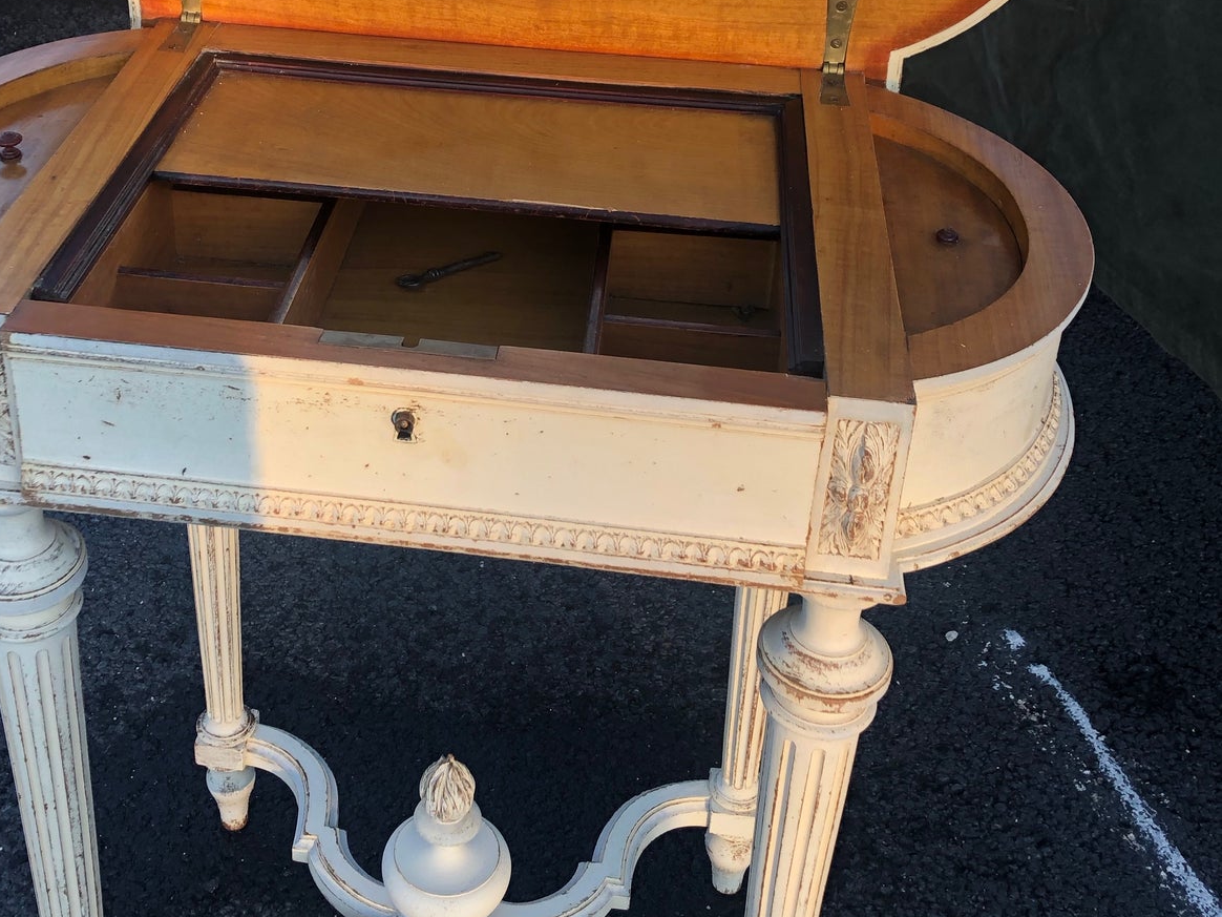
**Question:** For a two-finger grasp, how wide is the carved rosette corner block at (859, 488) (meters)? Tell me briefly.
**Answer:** Approximately 0.034 meters.

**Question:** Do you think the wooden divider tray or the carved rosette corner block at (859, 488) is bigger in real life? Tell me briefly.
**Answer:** Going with the wooden divider tray.

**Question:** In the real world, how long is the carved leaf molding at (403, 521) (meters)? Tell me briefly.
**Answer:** Around 0.341 meters long.

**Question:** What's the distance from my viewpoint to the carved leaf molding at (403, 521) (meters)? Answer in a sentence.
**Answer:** It's about 0.969 meters away.

